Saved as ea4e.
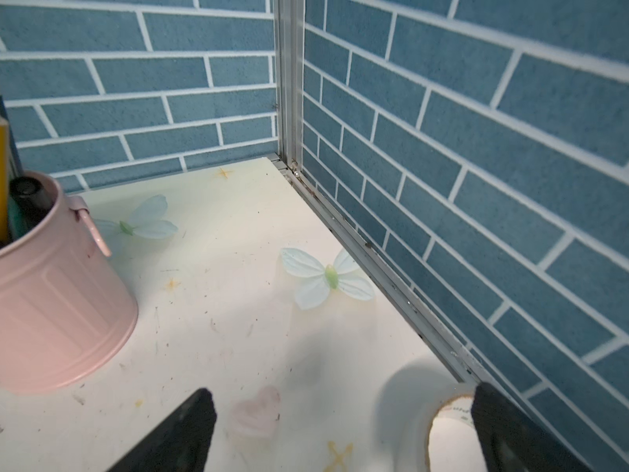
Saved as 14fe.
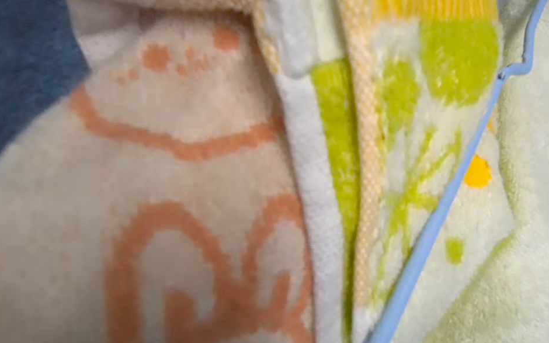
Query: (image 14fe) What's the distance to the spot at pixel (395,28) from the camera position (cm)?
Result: 7.8 cm
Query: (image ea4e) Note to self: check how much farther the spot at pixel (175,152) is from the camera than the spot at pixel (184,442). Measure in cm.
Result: 33.6 cm
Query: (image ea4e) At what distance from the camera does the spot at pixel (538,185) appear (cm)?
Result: 18.0 cm
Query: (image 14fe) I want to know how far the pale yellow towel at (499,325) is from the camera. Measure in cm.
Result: 13.5 cm
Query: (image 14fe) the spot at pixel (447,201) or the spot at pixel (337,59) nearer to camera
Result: the spot at pixel (337,59)
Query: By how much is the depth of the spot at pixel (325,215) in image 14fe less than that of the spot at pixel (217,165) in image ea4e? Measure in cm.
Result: 37.3 cm
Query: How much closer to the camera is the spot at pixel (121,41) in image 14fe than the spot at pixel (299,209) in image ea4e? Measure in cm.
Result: 28.5 cm
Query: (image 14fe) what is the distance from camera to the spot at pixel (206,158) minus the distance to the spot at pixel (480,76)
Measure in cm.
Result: -3.7 cm
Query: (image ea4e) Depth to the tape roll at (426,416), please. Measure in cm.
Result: 16.8 cm
